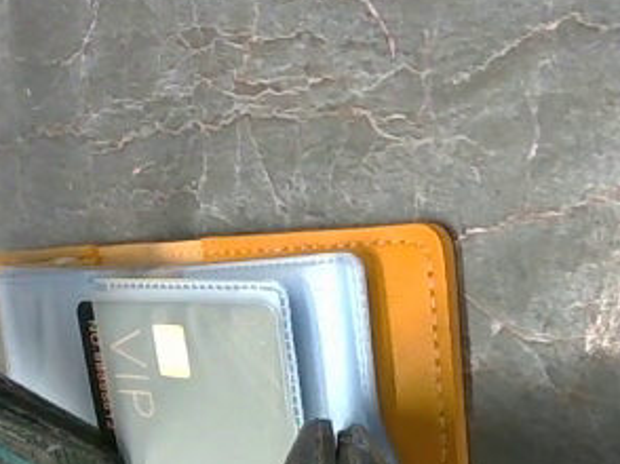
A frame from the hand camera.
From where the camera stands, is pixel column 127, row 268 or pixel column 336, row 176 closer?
pixel column 336, row 176
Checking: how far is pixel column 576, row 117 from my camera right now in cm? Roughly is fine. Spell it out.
twelve centimetres
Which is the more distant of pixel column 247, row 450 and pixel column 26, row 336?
pixel column 26, row 336
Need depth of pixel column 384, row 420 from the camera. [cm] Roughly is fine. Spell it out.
fifteen centimetres
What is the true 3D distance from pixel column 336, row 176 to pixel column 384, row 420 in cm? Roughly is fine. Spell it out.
four centimetres
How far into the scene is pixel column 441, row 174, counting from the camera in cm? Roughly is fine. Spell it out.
fourteen centimetres
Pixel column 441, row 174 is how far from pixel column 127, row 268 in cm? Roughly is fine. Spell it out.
nine centimetres
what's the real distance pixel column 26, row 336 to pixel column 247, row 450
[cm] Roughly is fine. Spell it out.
nine centimetres
